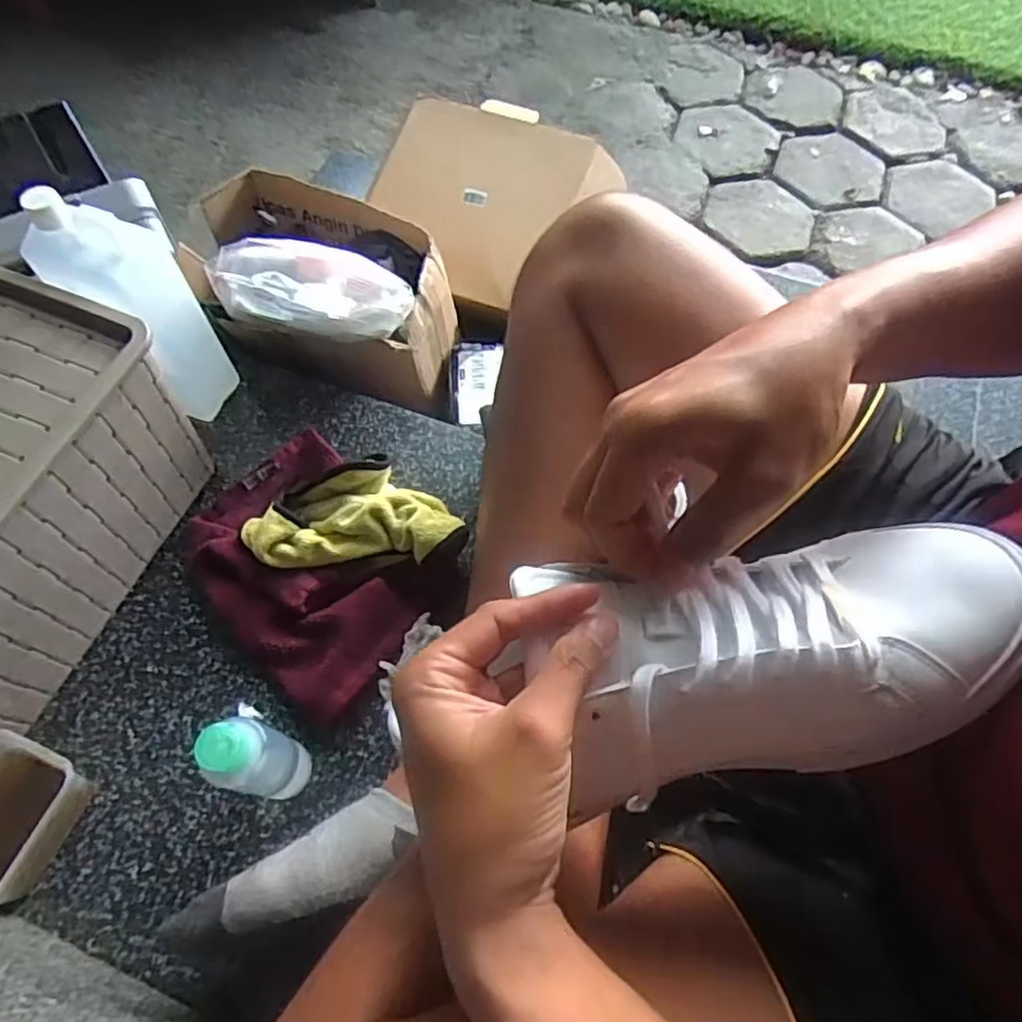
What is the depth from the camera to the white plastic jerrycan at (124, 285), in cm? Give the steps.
Edges: (24, 192), (236, 388)
Real span across the view ≈ 25.6 cm
Span in the image = sqrt((236 - 24)^2 + (388 - 192)^2) = 289 px
Focal length ≈ 690 px
Depth = focal length * real span / span in the image = 690 * 25.6 / 289 = 61.1 cm
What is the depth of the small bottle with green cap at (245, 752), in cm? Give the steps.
Edges: (193, 746), (311, 769)
Real span across the view ≈ 8.4 cm
Span in the image = sqrt((311 - 193)^2 + (769 - 746)^2) = 120 px
Depth = focal length * real span / span in the image = 690 * 8.4 / 120 = 48.3 cm
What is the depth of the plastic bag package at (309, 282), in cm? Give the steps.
Edges: (205, 267), (412, 307)
Real span across the view ≈ 18.9 cm
Span in the image = sqrt((412 - 205)^2 + (307 - 267)^2) = 211 px
Depth = focal length * real span / span in the image = 690 * 18.9 / 211 = 61.8 cm
